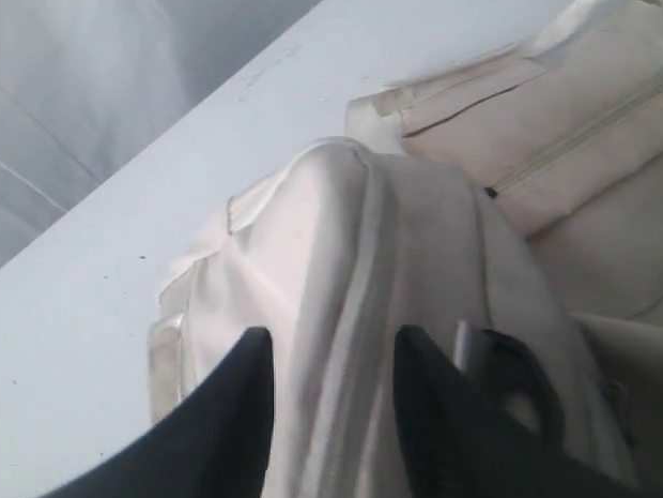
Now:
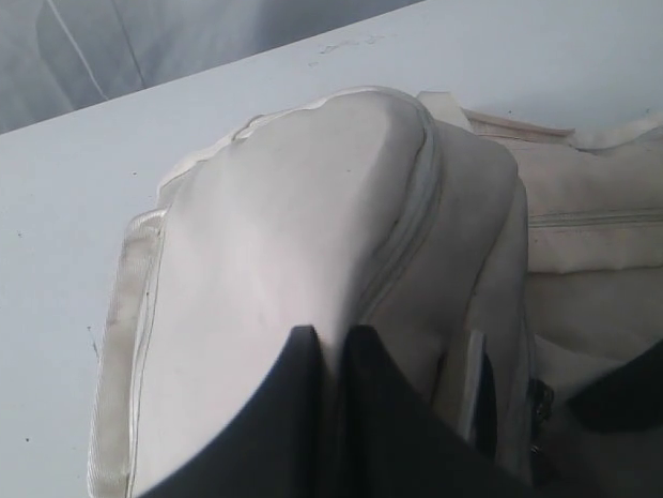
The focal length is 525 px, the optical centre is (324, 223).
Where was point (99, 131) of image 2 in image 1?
[64, 247]
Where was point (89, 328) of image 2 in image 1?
[98, 450]
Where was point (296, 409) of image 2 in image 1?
on the gripper
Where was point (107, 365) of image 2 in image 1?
hidden
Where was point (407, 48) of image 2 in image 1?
[328, 45]
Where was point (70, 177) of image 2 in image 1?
[47, 303]
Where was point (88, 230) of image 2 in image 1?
[75, 350]
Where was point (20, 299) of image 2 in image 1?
[29, 444]
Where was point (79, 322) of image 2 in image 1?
[87, 448]
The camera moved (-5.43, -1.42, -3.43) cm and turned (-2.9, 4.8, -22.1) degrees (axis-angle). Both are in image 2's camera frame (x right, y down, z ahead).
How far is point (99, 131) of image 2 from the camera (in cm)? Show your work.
Match in image 1: (64, 247)
Lens distortion: small
Corrected for the turn = (64, 247) rotated by (2.9, -4.8, 22.1) degrees = (23, 108)
Disparity in x = 23 - 99 = -76 px
Pixels from centre = 23 - 324 = -301 px
Depth = (focal length × move right - pixels from centre × move ahead) / disparity = (525 × (-5.43) - (-301) × (-3.43)) / (-76) = (-2850.75 - 1032.43) / (-76) = -3883.18 / (-76) = 51.1 cm
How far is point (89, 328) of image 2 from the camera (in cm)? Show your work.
Match in image 1: (98, 450)
Lens distortion: small
Corrected for the turn = (98, 450) rotated by (2.9, -4.8, 22.1) degrees = (-18, 317)
Disparity in x = -18 - 89 = -107 px
Pixels from centre = -18 - 324 = -342 px
Depth = (focal length × move right - pixels from centre × move ahead) / disparity = (525 × (-5.43) - (-342) × (-3.43)) / (-107) = (-2850.75 - 1173.06) / (-107) = -4023.81 / (-107) = 37.6 cm
